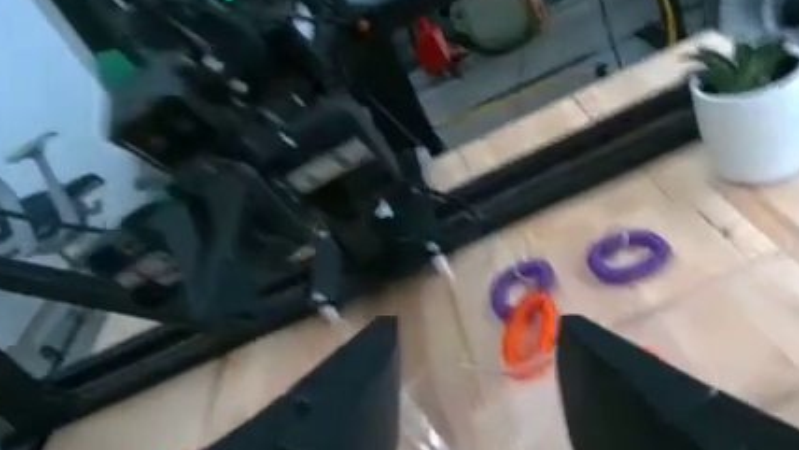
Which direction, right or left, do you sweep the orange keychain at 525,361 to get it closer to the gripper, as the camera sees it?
left

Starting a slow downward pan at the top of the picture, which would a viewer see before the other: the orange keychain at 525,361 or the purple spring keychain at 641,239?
the purple spring keychain

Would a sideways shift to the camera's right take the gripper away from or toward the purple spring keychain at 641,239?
toward

